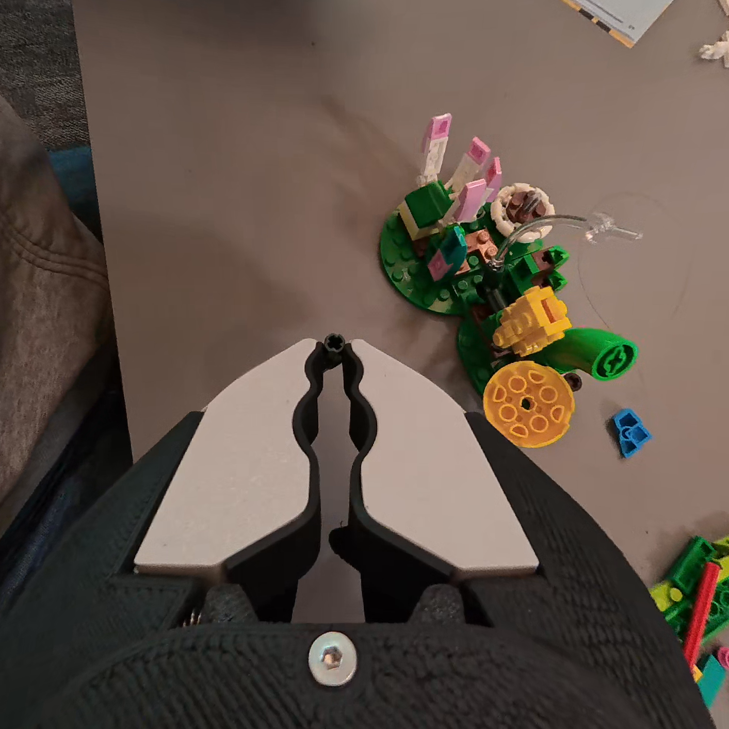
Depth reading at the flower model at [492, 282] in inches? About 6.8 inches.
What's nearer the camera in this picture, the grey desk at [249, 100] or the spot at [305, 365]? The spot at [305, 365].
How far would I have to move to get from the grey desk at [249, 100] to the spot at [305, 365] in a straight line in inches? About 6.7 inches.
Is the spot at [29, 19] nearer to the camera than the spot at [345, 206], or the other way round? The spot at [345, 206].
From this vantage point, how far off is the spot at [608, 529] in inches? About 7.1 inches.
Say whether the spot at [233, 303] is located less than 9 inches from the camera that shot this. Yes.
